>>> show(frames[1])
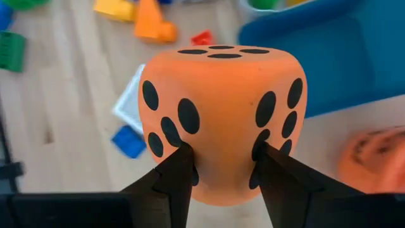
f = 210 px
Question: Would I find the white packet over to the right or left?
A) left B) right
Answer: A) left

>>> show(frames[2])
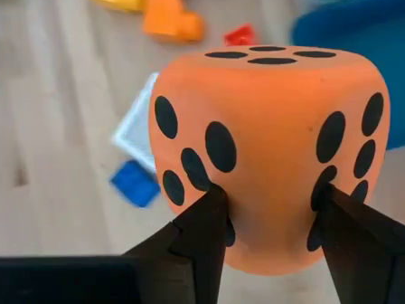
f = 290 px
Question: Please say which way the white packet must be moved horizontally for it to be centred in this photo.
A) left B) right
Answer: B) right

